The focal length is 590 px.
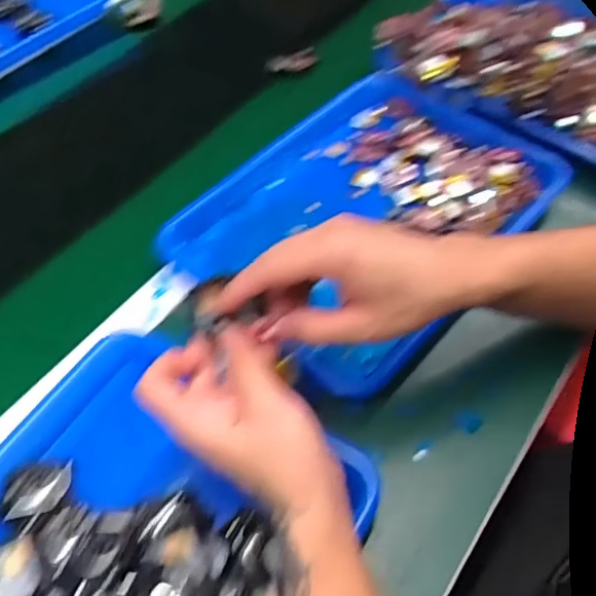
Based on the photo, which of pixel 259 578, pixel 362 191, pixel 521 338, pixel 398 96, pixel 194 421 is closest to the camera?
pixel 194 421

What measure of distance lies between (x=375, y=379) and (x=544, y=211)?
238 mm

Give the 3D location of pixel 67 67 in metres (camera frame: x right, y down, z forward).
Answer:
(-0.305, -0.305, 0.775)

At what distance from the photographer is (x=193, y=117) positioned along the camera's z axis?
1050 mm

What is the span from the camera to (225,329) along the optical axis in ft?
1.198

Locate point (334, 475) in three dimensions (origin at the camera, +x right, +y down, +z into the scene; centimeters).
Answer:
(2.0, 9.9, 32.6)

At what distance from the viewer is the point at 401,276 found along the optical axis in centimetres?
33.2

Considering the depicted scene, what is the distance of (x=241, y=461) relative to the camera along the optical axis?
1.050ft

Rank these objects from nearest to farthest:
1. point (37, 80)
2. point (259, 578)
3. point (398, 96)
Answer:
point (259, 578) → point (398, 96) → point (37, 80)

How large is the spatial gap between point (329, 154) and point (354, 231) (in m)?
0.297

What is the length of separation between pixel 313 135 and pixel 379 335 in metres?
0.326

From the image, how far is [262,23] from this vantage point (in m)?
1.227

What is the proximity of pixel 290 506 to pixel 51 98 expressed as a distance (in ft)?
2.307

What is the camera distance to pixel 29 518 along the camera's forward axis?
0.399 metres

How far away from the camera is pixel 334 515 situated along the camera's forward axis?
12.62 inches

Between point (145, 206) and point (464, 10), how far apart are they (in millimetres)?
437

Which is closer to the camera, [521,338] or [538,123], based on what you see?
[521,338]

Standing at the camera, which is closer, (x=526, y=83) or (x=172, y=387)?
(x=172, y=387)

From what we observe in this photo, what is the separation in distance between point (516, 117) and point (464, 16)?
16.4cm

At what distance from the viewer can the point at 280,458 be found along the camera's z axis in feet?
1.036

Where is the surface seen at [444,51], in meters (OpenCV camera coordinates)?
(0.156, -0.262, 0.622)

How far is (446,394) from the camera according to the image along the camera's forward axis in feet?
1.601

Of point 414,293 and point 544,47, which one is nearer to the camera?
point 414,293
